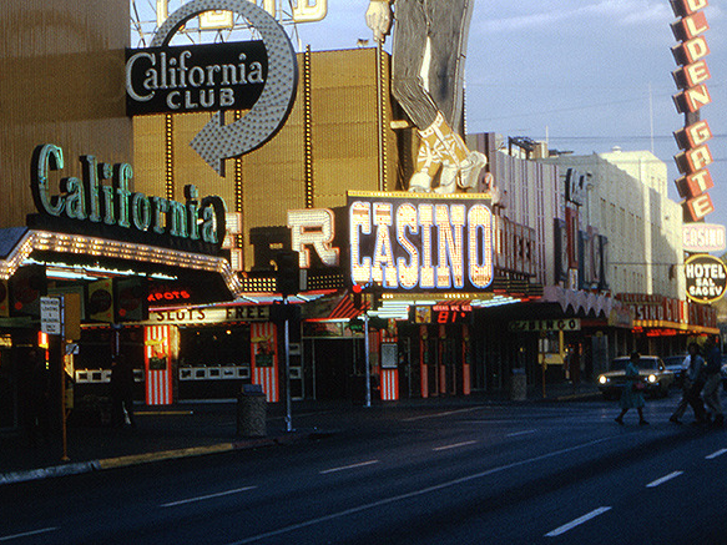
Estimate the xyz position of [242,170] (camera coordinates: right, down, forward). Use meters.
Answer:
(-5.01, -4.23, 55.45)

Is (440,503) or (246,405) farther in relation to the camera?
(246,405)

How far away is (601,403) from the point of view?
47060 millimetres

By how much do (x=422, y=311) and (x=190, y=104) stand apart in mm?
22698

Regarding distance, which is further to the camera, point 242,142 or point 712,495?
point 242,142

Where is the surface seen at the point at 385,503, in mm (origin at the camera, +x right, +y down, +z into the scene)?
(264, 2720, 15791)

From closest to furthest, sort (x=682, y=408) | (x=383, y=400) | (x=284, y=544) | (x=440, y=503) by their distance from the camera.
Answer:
(x=284, y=544) < (x=440, y=503) < (x=682, y=408) < (x=383, y=400)

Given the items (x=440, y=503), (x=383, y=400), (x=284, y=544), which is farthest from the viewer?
(x=383, y=400)

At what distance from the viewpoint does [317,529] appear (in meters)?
13.5

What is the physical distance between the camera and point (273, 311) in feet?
104

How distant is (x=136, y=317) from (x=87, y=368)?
19.3 m

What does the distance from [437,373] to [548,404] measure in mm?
10702

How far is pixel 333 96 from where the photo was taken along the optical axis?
179 feet

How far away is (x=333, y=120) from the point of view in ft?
180

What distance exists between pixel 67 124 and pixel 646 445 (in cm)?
1517

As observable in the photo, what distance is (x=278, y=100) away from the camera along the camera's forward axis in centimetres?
3020

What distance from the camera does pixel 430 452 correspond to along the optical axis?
2424cm

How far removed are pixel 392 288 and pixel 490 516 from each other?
3651 cm

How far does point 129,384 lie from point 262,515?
18980 mm

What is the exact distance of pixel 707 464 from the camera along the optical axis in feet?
64.8

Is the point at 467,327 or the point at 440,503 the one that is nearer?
the point at 440,503

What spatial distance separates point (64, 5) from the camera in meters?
31.0

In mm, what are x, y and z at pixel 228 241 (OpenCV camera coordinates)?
(-5314, -1231, 52737)
